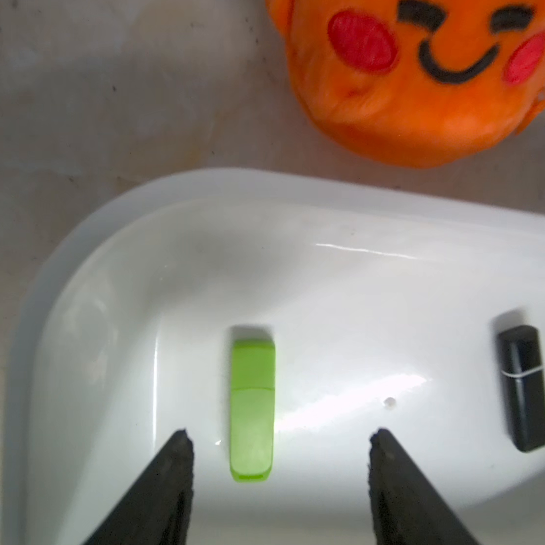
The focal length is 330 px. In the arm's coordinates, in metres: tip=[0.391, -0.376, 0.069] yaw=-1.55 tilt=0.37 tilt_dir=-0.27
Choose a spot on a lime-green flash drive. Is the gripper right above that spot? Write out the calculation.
Lime-green flash drive: pixel (251, 403)
Spot straight below the gripper: (281, 368)
Error right in the image ≈ -0.012 m
Error up in the image ≈ -0.009 m
Image right, in the arm's axes = (cos(yaw), sin(yaw)) = (cos(-1.55), sin(-1.55)) = (0.021, -1.000)
Image up, in the arm's axes = (-sin(yaw), cos(yaw)) = (1.000, 0.021)
Move = error right · image right + error up · image up = -0.012 · (0.021, -1.000) + (-0.009) · (1.000, 0.021) = (-0.009, 0.012) m
New position = tip + move = (0.391, -0.376) + (-0.009, 0.012) = (0.382, -0.364) m
Distance to move = √((-0.009)² + 0.012²) = 0.015 m
Lined up (within 0.02 m)? 0.015 < 0.02, so yes
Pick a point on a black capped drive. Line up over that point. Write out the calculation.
Black capped drive: pixel (523, 387)
Spot straight below the gripper: (281, 368)
Error right in the image ≈ 0.107 m
Error up in the image ≈ -0.010 m
Image right, in the arm's axes = (cos(yaw), sin(yaw)) = (cos(-1.55), sin(-1.55)) = (0.021, -1.000)
Image up, in the arm's axes = (-sin(yaw), cos(yaw)) = (1.000, 0.021)
Move = error right · image right + error up · image up = 0.107 · (0.021, -1.000) + (-0.010) · (1.000, 0.021) = (-0.008, -0.107) m
New position = tip + move = (0.391, -0.376) + (-0.008, -0.107) = (0.383, -0.483) m
Distance to move = √((-0.008)² + (-0.107)²) = 0.107 m
Lined up already (within 0.02 m)? 0.107 ≥ 0.02, so no
